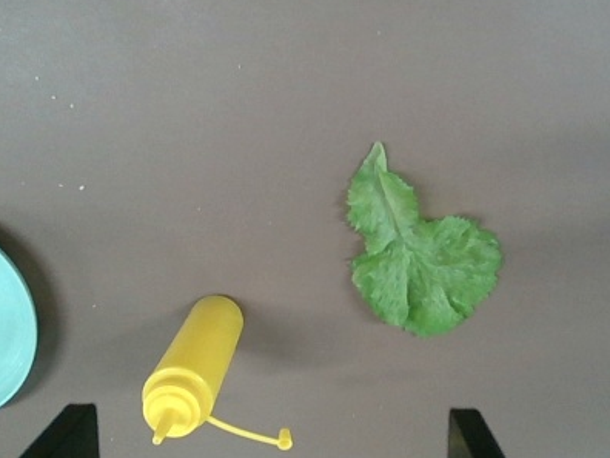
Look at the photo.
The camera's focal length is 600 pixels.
the yellow squeeze bottle at <182, 387> lateral offset from jaws: 75mm left
the green lettuce leaf at <425, 272> lateral offset from jaws: 105mm right
forward gripper travel left to the green lettuce leaf at <425, 272>: 337mm
fingertip approach offset of the yellow squeeze bottle at <182, 387>: 212mm
